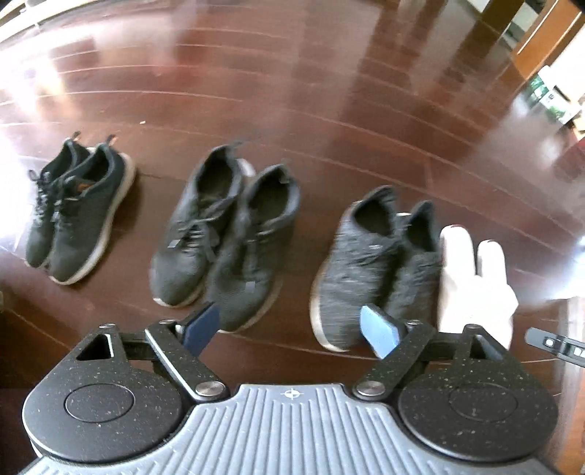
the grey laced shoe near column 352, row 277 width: 99mm.
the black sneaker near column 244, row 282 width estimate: 89mm.
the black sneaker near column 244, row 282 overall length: 256mm.
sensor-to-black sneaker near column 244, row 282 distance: 397mm.
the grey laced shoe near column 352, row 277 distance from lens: 405mm.
